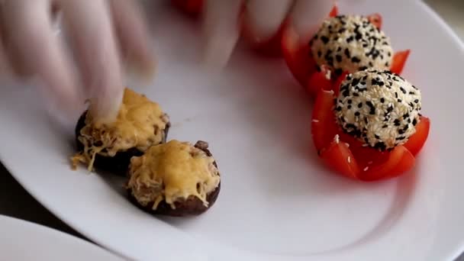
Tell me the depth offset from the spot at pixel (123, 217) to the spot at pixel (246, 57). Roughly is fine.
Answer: 4 inches
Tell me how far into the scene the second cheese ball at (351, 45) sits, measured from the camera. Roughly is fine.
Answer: 19 inches
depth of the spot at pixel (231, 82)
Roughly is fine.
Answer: 19 inches
